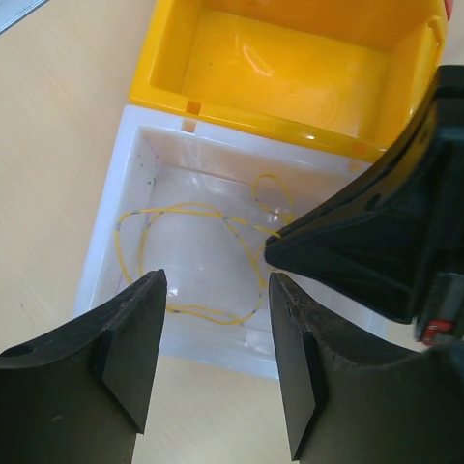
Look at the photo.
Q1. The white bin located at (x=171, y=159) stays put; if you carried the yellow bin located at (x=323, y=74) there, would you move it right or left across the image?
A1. left

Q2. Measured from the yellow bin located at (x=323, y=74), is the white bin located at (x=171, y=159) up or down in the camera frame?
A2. down

